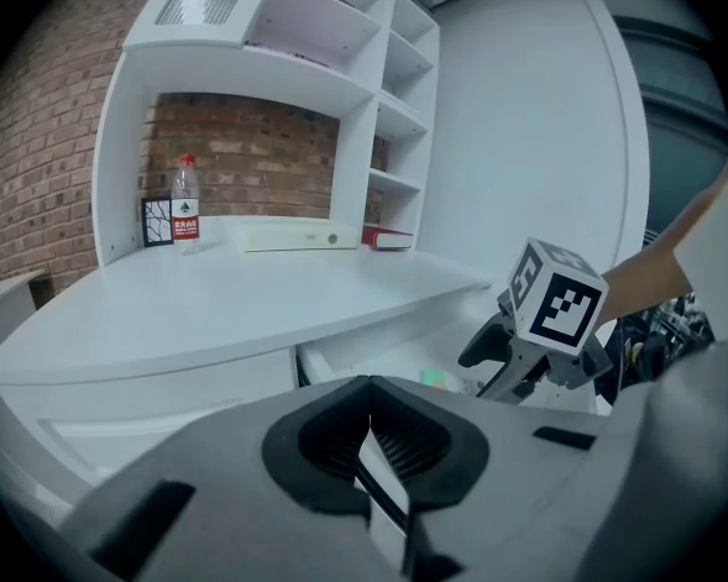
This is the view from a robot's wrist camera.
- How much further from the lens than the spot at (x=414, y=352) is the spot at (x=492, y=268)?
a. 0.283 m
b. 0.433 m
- b
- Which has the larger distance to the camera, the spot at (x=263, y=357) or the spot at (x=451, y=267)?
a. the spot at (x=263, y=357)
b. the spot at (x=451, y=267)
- b
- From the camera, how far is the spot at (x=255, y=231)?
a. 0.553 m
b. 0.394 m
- b
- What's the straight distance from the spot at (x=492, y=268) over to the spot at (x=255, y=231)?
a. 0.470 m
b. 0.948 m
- b
